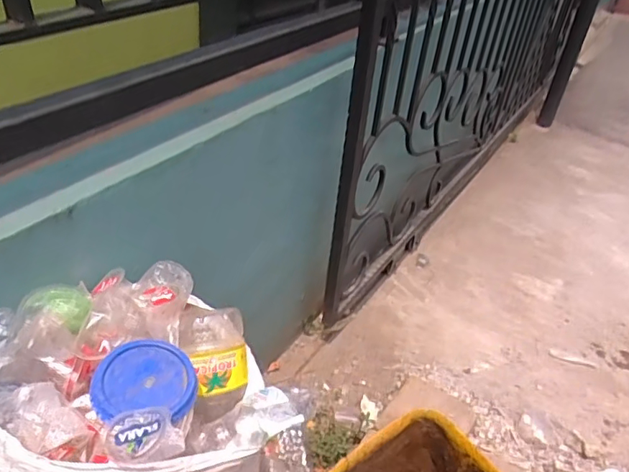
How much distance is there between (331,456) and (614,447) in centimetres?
80.5

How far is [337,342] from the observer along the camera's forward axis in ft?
5.614

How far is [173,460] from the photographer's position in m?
0.569

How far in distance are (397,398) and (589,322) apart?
875mm

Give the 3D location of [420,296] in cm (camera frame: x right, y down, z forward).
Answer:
(40.3, 22.9, 198.2)

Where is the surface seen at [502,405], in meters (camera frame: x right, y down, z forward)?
(0.555, 0.501, 1.541)

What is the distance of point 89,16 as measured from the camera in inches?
27.80

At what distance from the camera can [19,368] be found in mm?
682

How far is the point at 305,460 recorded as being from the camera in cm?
134.7

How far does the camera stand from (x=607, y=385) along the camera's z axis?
165.5 cm

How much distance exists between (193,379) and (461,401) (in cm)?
109.9

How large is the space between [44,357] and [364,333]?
123.1 cm

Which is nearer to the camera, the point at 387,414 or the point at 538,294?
the point at 387,414

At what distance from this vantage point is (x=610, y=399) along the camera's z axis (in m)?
1.605

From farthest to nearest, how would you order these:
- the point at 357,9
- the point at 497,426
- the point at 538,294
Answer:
the point at 538,294 > the point at 497,426 > the point at 357,9

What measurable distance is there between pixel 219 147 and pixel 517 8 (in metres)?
2.115

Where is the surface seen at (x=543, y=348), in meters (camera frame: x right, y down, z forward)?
(0.772, 0.379, 1.753)

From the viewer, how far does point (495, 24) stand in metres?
2.338

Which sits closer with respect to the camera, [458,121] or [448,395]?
[448,395]

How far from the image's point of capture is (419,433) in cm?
74.1

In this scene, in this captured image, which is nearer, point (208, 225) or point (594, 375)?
point (208, 225)

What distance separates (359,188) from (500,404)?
768 millimetres

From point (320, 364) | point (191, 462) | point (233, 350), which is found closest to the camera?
point (191, 462)
